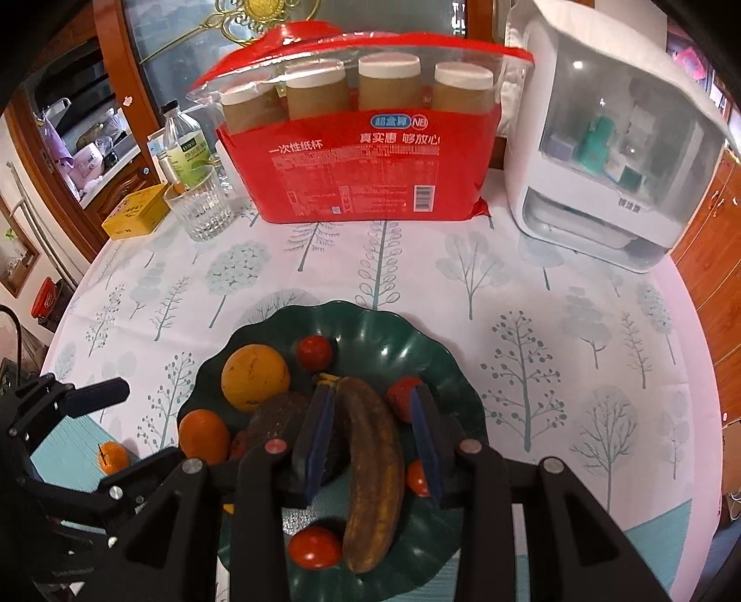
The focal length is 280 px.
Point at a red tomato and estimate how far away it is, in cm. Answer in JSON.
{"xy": [315, 350], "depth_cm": 21.4}
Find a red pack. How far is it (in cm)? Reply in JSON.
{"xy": [335, 126], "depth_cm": 21.0}
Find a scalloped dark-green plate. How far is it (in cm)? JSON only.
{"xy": [379, 348], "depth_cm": 22.2}
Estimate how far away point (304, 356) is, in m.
0.214
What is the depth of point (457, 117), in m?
0.192
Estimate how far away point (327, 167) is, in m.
0.253
